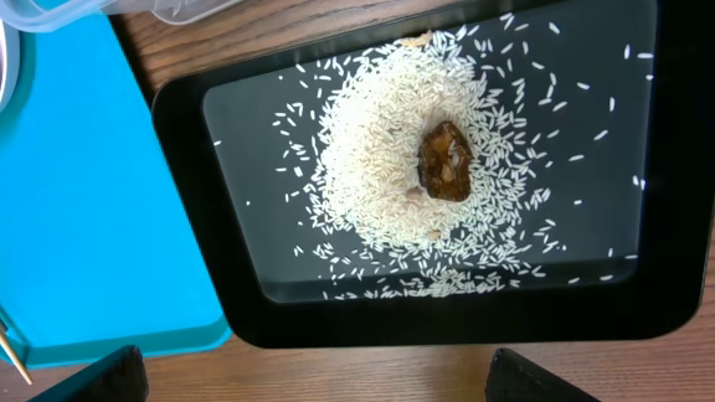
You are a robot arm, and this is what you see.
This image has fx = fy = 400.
How far must the end effector move forward until its tips are level with the black tray at 633,308 in m? Number only.
Answer:
0.122
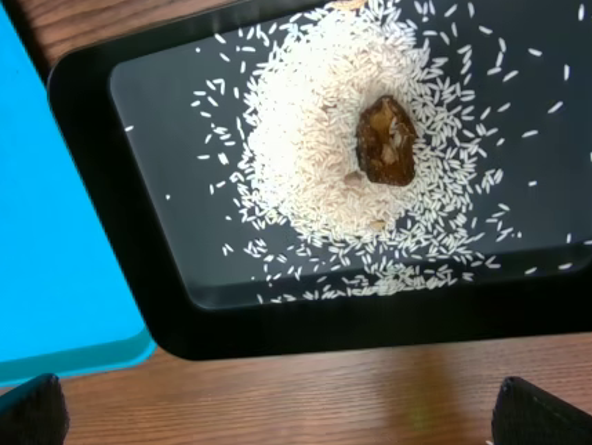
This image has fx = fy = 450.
How far must the end effector move forward until its tips are level with the black tray at 589,299 in m? Number only.
Answer:
0.135
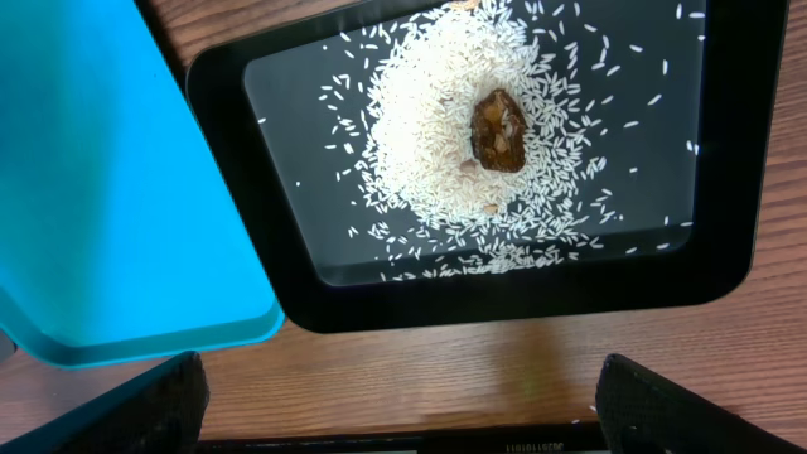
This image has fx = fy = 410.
How far must the end effector move forward until its tips are level with the black tray at 685,276 in m? Number only.
Answer:
0.136
